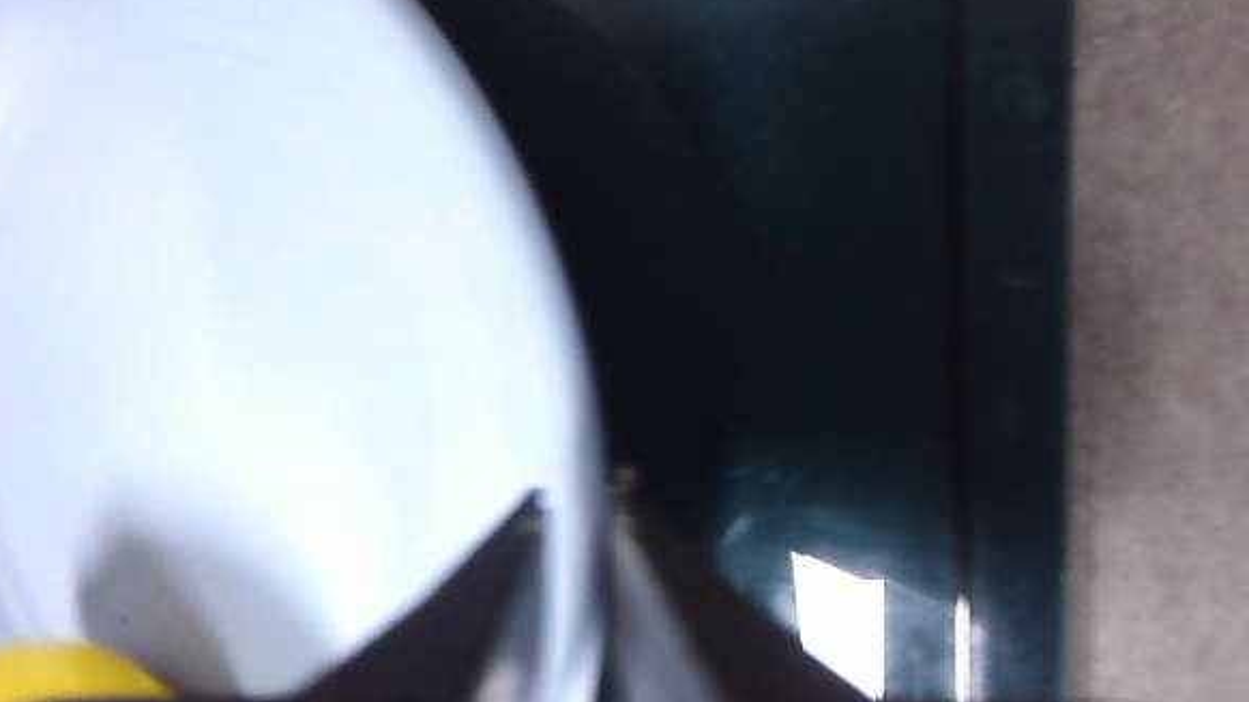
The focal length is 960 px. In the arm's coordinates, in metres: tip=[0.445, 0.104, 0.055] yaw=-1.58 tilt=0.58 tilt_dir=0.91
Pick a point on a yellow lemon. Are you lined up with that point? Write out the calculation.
Yellow lemon: pixel (5, 694)
Spot straight below the gripper: (611, 544)
Error right in the image ≈ -0.098 m
Error up in the image ≈ -0.033 m
Image right, in the arm's axes = (cos(yaw), sin(yaw)) = (cos(-1.58), sin(-1.58)) = (-0.009, -1.000)
Image up, in the arm's axes = (-sin(yaw), cos(yaw)) = (1.000, -0.009)
Move = error right · image right + error up · image up = -0.098 · (-0.009, -1.000) + (-0.033) · (1.000, -0.009) = (-0.032, 0.098) m
New position = tip + move = (0.445, 0.104) + (-0.032, 0.098) = (0.413, 0.202) m
Length of the move = √((-0.032)² + 0.098²) = 0.103 m
Lined up (within 0.02 m)? 0.103 ≥ 0.02, so no
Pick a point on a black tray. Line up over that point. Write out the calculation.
Black tray: pixel (842, 243)
Spot straight below the gripper: (611, 544)
Error right in the image ≈ 0.026 m
Error up in the image ≈ 0.041 m
Image right, in the arm's axes = (cos(yaw), sin(yaw)) = (cos(-1.58), sin(-1.58)) = (-0.009, -1.000)
Image up, in the arm's axes = (-sin(yaw), cos(yaw)) = (1.000, -0.009)
Move = error right · image right + error up · image up = 0.026 · (-0.009, -1.000) + 0.041 · (1.000, -0.009) = (0.041, -0.026) m
New position = tip + move = (0.445, 0.104) + (0.041, -0.026) = (0.486, 0.078) m
Length of the move = √(0.041² + (-0.026)²) = 0.049 m
Lined up to begin with (within 0.02 m)? 0.049 ≥ 0.02, so no
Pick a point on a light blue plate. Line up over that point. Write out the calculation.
Light blue plate: pixel (200, 243)
Spot straight below the gripper: (611, 544)
Error right in the image ≈ -0.094 m
Error up in the image ≈ 0.042 m
Image right, in the arm's axes = (cos(yaw), sin(yaw)) = (cos(-1.58), sin(-1.58)) = (-0.009, -1.000)
Image up, in the arm's axes = (-sin(yaw), cos(yaw)) = (1.000, -0.009)
Move = error right · image right + error up · image up = -0.094 · (-0.009, -1.000) + 0.042 · (1.000, -0.009) = (0.043, 0.094) m
New position = tip + move = (0.445, 0.104) + (0.043, 0.094) = (0.488, 0.198) m
Length of the move = √(0.043² + 0.094²) = 0.103 m
Lined up to begin with (within 0.02 m)? 0.103 ≥ 0.02, so no
